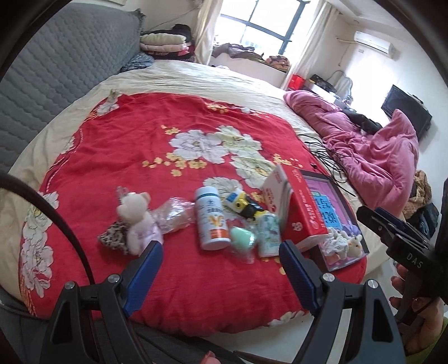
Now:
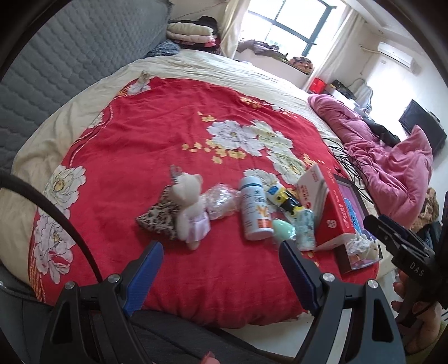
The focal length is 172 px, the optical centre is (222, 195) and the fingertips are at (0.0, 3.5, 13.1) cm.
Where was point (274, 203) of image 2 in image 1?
[234, 210]
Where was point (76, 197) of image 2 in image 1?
[51, 221]
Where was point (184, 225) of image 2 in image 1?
[134, 241]
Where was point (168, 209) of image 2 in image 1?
[122, 227]
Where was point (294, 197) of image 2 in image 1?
[256, 202]
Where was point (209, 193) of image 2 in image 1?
[161, 208]
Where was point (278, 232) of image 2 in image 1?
[235, 240]
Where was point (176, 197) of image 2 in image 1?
[122, 216]
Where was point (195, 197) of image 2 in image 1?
[140, 215]
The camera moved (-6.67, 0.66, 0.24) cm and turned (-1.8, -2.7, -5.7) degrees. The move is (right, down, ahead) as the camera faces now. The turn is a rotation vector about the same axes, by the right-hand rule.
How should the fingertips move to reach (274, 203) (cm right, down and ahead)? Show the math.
In image 1: (234, 210)
Lens distortion: small
Corrected for the turn = (234, 210) rotated by (1.8, 2.7, 5.7) degrees = (241, 206)
Parallax in x = 241 - 274 = -33 px
Pixels from centre = 241 - 222 = 19 px
Depth = (focal length · move right - pixels from centre · move ahead) / parallax = (172 · (-6.67) - 19 · 0.24) / (-33) = (-1147.24 - 4.56) / (-33) = -1151.8 / (-33) = 34.9 cm
Right of the camera ≈ 10.8 cm
Down from the camera ≈ 1.5 cm
Offset = (right, down, depth) - fingertips = (10.8, 1.5, 34.9) - (0.0, 3.5, 13.1) = (10.8, -2.0, 21.8) cm
Between the fingers? no
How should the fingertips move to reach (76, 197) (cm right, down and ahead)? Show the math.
In image 1: (51, 221)
Lens distortion: too large to triangulate
Estimated depth ≈ 20.6 cm
Right of the camera ≈ -23.9 cm
Down from the camera ≈ 0.3 cm
Offset = (right, down, depth) - fingertips = (-23.9, 0.3, 20.6) - (0.0, 3.5, 13.1) = (-23.9, -3.2, 7.5) cm
Between the fingers? no
